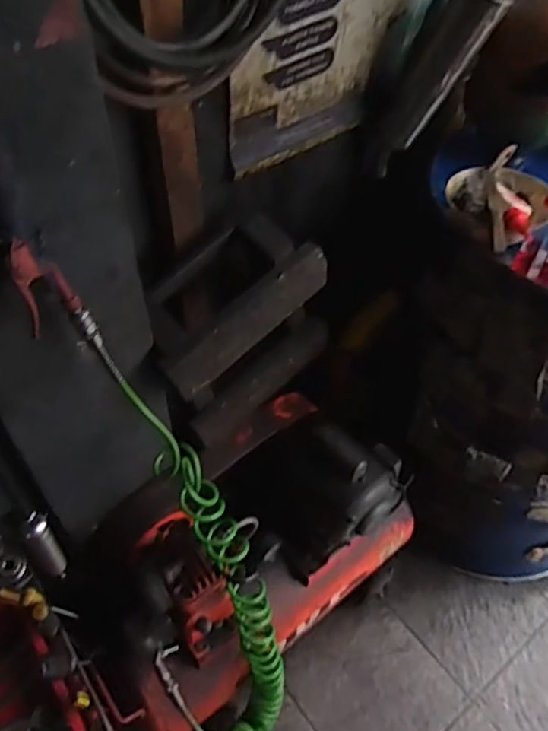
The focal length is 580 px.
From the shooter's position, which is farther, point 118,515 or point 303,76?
point 118,515

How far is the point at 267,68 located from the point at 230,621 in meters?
0.90

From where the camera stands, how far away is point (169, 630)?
3.303 feet

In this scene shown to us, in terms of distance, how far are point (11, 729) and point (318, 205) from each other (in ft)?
2.89

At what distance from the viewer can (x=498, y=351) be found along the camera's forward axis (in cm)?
95.4

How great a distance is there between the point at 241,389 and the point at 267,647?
41.6 centimetres

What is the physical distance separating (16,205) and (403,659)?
1.25 metres

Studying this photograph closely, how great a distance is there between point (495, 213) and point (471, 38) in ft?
0.82

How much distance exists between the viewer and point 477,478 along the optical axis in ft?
3.64

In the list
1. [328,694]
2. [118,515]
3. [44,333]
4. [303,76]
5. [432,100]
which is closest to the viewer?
[44,333]

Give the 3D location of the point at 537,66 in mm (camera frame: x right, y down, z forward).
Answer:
(386, -445, 870)

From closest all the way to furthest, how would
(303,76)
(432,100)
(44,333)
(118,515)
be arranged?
(44,333)
(303,76)
(432,100)
(118,515)

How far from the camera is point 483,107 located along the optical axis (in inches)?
41.15

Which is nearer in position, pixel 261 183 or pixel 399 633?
pixel 261 183

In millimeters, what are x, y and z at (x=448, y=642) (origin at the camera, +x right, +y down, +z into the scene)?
(355, 575, 1350)

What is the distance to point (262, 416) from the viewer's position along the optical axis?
3.586ft

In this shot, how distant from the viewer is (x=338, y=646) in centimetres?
131.4

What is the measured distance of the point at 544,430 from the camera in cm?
101.9

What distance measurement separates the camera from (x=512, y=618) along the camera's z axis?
138.9 cm

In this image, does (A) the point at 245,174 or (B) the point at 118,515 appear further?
(B) the point at 118,515

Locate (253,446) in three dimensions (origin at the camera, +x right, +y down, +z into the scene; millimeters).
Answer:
(-43, 143, 1083)

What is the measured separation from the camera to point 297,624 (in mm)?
1164

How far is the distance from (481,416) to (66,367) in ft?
2.33
